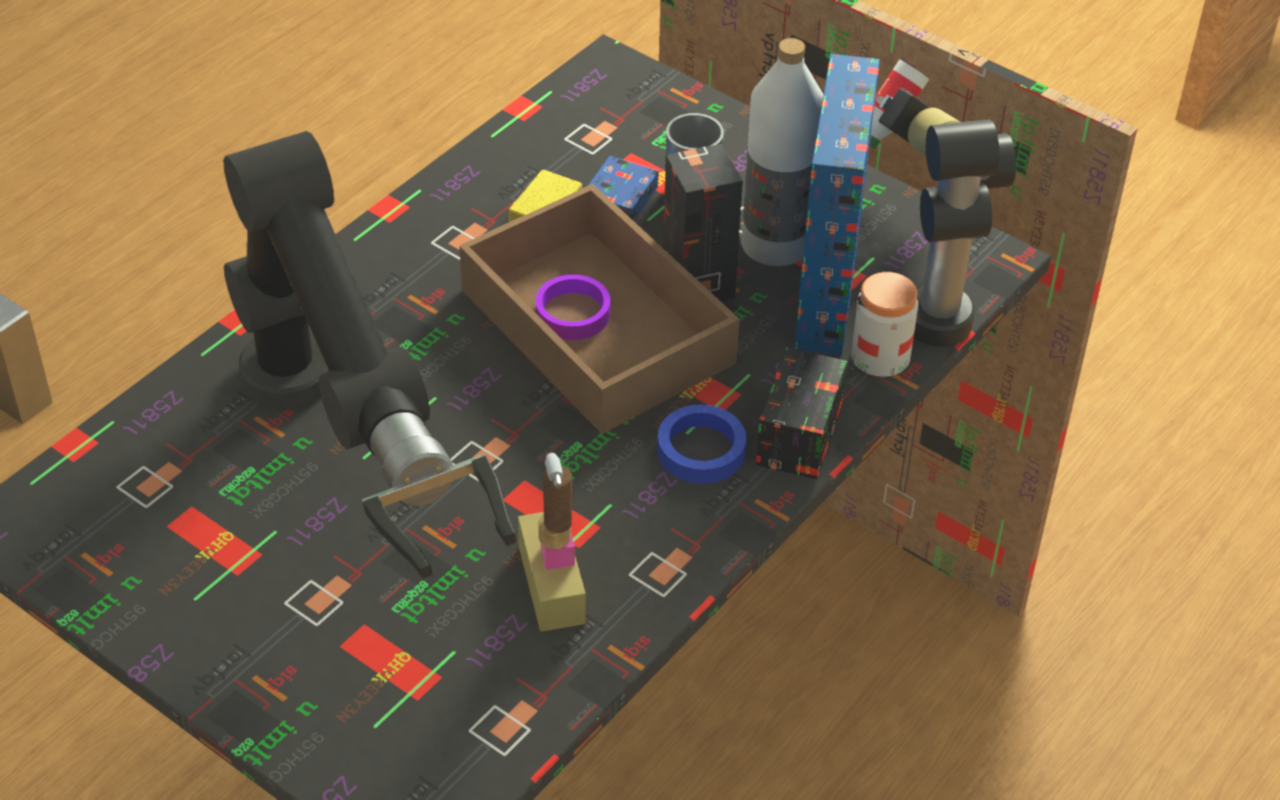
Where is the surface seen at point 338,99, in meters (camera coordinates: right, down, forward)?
(-0.608, -0.606, 4.357)

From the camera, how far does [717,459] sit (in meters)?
2.473

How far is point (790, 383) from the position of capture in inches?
97.78

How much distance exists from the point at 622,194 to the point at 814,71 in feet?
1.412

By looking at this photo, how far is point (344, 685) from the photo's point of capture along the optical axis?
2276mm

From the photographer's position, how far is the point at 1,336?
357.5 cm

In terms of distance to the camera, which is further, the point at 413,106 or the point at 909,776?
the point at 413,106

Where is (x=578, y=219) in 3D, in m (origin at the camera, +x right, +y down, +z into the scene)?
(-0.078, -0.229, 2.737)

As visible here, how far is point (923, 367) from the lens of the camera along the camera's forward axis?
8.578 feet

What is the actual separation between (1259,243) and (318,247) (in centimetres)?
239.3

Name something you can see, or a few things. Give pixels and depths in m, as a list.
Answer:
- box [704, 216]: 2.574 m
- cylinder [557, 503]: 2.250 m

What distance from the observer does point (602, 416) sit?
2.510 meters

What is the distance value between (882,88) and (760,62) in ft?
1.230

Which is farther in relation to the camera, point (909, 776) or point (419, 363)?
point (909, 776)

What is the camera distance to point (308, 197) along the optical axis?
7.401 feet

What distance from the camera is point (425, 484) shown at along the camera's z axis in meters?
2.165

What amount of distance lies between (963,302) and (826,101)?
0.324m

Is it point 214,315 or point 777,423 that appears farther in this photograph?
point 214,315
